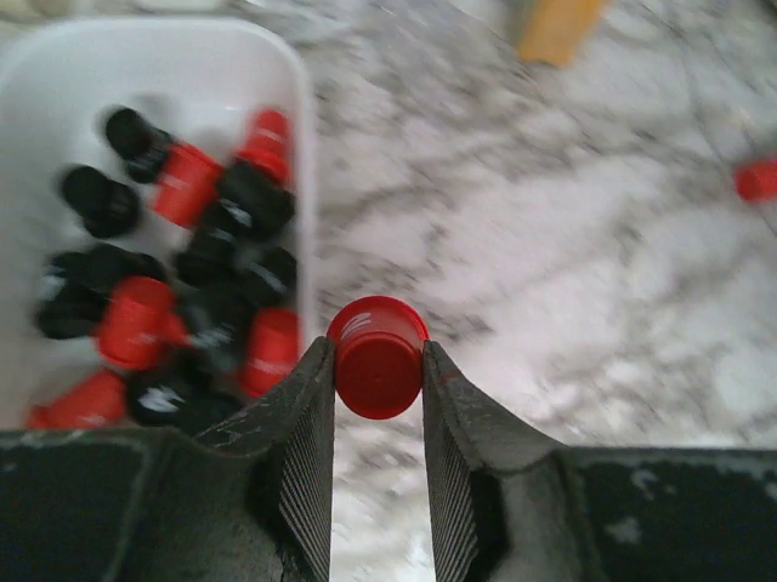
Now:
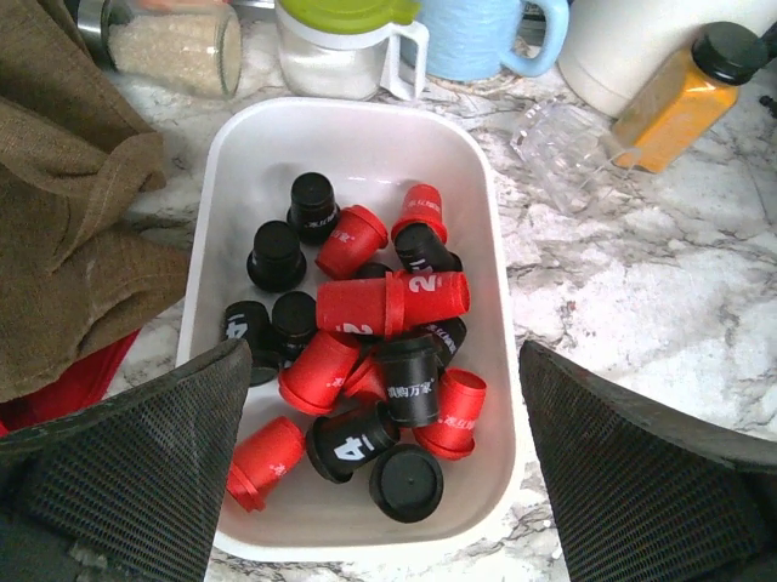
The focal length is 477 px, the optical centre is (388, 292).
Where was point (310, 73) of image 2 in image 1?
out of view
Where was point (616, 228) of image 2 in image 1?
[504, 137]
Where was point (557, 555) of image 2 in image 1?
[400, 492]
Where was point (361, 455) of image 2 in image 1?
[171, 406]
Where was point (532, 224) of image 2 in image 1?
[402, 141]
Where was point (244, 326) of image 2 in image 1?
[62, 281]
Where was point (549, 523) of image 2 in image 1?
[392, 459]
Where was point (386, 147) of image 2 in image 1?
[214, 68]
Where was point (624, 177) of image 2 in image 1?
[522, 74]
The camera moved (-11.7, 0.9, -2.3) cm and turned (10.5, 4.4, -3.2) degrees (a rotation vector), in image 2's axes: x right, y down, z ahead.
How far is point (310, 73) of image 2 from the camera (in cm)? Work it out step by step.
In image 1: out of view, so can't triangulate
Estimated depth ≈ 33.8 cm
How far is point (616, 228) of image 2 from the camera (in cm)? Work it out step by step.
In image 1: (504, 137)
Lens distortion: small
With the camera's turn undone = (504, 137) rotated by (-10.5, -4.4, 3.2) degrees = (468, 236)
Parallax in x = 468 - 616 = -148 px
Pixels from centre = 468 - 388 = 80 px
Depth = (focal length * move right - pixels from centre * move ahead) / parallax = (477 * (-11.7) - 80 * (-2.3)) / (-148) = (-5580.9 - (-184)) / (-148) = -5396.9 / (-148) = 36.5 cm
